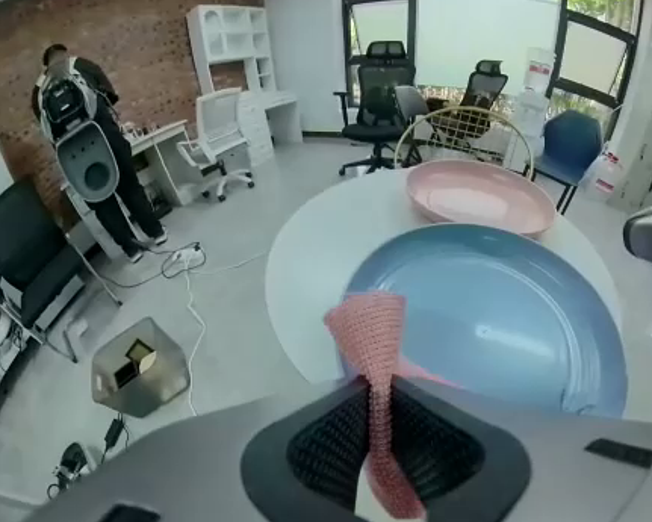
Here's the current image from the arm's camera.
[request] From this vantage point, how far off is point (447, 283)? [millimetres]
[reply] Around 223 millimetres.
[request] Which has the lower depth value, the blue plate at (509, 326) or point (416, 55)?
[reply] The blue plate at (509, 326).
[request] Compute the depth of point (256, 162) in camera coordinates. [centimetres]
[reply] Around 255.4 centimetres.
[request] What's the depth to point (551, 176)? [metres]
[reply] Around 0.937 metres.
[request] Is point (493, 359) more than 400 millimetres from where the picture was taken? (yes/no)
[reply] No.
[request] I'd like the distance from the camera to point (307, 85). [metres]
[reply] Around 2.744 metres.
